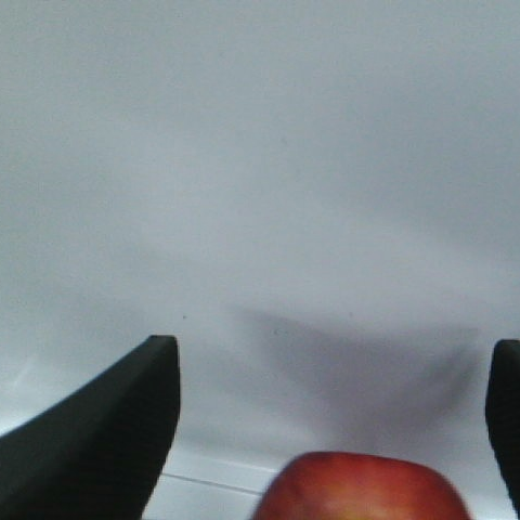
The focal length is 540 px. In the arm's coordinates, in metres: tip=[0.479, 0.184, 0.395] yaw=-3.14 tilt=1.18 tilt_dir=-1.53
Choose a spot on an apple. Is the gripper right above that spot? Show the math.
Apple: at (361, 489)
Going straight down, the gripper lands at: (350, 468)
Error right in the image ≈ 0.003 m
Error up in the image ≈ -0.006 m
Image right, in the arm's axes = (cos(yaw), sin(yaw)) = (cos(-3.14), sin(-3.14)) = (-1.000, -0.002)
Image up, in the arm's axes = (-sin(yaw), cos(yaw)) = (0.002, -1.000)
Move = error right · image right + error up · image up = 0.003 · (-1.000, -0.002) + (-0.006) · (0.002, -1.000) = (-0.003, 0.006) m
New position = tip + move = (0.479, 0.184) + (-0.003, 0.006) = (0.476, 0.190) m
Length of the move = √((-0.003)² + 0.006²) = 0.007 m
Lined up (within 0.02 m)? 0.007 < 0.02, so yes
